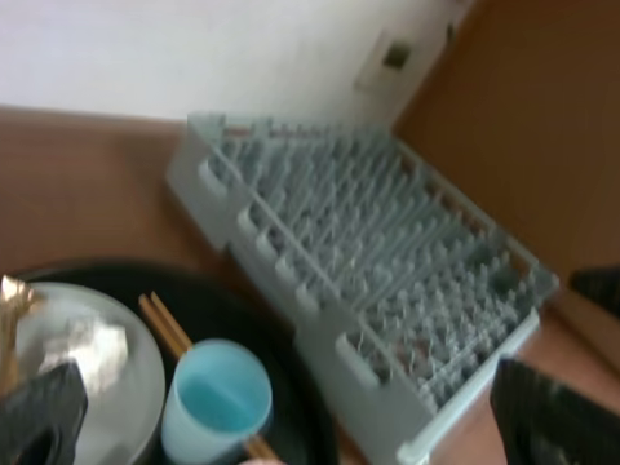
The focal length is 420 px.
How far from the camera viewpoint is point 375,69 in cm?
93.6

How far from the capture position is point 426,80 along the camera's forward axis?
1.058 m

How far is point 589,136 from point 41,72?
0.945 metres

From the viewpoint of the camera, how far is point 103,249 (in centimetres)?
46.0

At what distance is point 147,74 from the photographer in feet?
2.091

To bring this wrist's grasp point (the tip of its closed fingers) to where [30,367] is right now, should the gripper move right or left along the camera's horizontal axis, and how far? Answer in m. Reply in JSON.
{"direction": "left", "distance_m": 0.216}

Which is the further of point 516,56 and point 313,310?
point 516,56

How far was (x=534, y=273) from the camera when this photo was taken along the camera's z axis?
754mm

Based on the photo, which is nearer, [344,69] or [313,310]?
[313,310]

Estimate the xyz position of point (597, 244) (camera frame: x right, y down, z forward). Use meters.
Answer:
(0.555, 0.024, 0.829)

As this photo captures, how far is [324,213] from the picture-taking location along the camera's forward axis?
67.8 centimetres

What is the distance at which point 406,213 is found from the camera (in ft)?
2.530

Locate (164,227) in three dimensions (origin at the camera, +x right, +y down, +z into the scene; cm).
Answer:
(-18.6, -0.6, 53.0)

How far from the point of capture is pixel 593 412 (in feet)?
0.227

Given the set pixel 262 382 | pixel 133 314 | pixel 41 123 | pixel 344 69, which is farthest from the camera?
pixel 344 69

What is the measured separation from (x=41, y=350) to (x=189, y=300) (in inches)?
5.95

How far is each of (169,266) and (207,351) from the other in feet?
0.525

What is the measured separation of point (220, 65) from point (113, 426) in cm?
57.7

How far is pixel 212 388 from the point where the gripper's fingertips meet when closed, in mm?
282

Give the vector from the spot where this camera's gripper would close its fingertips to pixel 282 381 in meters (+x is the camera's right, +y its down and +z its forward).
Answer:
(-0.025, 0.124, 0.347)

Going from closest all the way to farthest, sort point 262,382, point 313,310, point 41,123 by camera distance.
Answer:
point 262,382, point 313,310, point 41,123

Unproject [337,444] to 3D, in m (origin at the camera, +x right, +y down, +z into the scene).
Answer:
(0.028, 0.216, 0.425)

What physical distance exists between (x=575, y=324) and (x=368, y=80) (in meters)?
0.673

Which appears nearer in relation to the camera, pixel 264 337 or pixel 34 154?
pixel 264 337

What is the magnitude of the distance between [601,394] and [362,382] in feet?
1.846

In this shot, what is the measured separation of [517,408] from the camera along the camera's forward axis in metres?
0.086

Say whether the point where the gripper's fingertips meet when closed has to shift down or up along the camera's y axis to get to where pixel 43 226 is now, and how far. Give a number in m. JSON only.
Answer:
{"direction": "up", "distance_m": 0.040}
